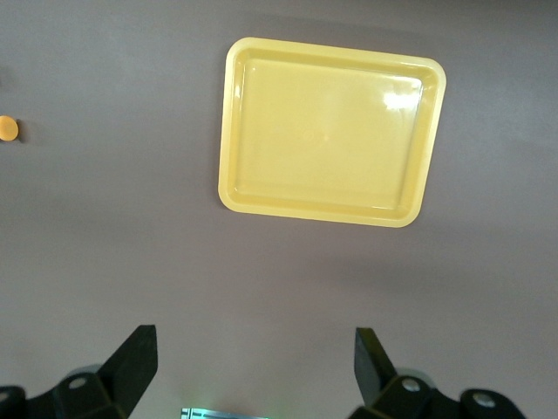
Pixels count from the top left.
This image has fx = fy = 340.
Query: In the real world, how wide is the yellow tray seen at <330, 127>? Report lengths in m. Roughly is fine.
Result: 0.33
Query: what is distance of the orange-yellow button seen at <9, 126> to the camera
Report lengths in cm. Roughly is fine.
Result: 52
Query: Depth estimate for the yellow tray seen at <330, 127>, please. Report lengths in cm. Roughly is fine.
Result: 55
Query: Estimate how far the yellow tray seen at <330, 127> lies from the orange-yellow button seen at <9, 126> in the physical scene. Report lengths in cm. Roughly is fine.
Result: 51
